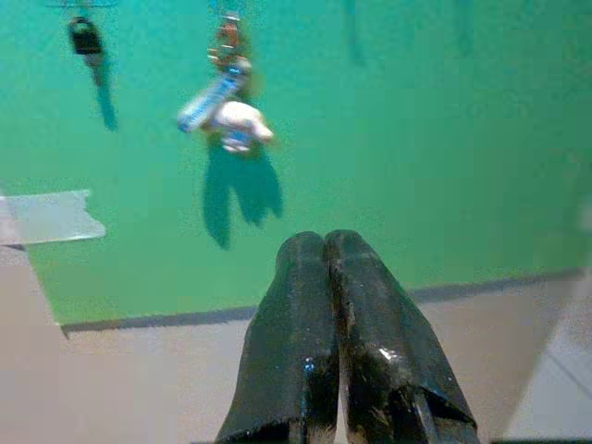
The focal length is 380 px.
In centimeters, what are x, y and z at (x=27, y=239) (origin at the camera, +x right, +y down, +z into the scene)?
(-22.0, 1.8, 30.8)

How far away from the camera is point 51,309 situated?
34.6 cm

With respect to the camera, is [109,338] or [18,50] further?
[109,338]

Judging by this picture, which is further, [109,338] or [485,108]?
[109,338]

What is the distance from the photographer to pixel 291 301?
0.219 feet

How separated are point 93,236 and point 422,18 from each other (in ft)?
1.004

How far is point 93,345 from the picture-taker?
376mm

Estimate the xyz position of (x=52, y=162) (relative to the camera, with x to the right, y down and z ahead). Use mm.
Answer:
(-178, -41, 276)

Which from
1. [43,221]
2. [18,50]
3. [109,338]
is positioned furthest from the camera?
[109,338]

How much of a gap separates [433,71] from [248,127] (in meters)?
0.148

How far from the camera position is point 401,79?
283 millimetres

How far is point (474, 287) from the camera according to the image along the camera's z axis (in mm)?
404

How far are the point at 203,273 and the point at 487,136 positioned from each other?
10.94 inches

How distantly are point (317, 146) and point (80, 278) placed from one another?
0.781ft

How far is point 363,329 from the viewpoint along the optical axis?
63 millimetres

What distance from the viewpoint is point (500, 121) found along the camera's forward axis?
313 mm

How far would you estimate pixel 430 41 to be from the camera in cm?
27.3

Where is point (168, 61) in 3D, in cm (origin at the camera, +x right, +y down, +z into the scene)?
(-8.6, -10.8, 25.7)

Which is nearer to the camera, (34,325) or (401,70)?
(401,70)

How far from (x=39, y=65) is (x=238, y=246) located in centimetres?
19.4

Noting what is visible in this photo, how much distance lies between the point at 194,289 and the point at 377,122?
0.222 m

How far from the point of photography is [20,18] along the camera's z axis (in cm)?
23.6

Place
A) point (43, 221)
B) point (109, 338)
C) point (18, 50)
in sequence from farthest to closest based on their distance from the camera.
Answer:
1. point (109, 338)
2. point (43, 221)
3. point (18, 50)
